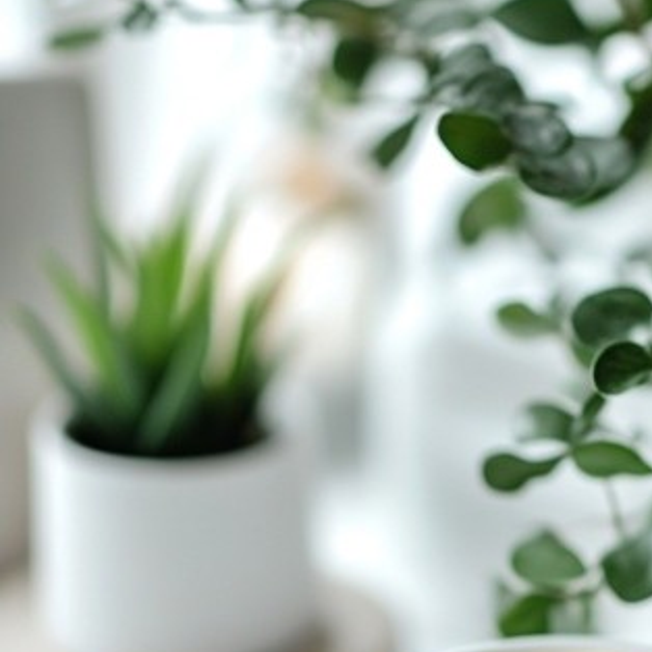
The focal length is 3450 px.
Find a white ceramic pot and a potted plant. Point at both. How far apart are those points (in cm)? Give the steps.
White ceramic pot: pixel (171, 553), depth ≈ 102.4 cm
Potted plant: pixel (167, 464), depth ≈ 102.5 cm
Gap across the image ≈ 2.7 cm
Depth gap = 102.5 − 102.4 = 0.1 cm
Total distance = √(gap across the image² + depth gap²) = √(2.7² + 0.1²) = 2.7 cm
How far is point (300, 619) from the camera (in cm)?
106.4
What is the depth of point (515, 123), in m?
0.869
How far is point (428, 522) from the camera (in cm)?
117.0
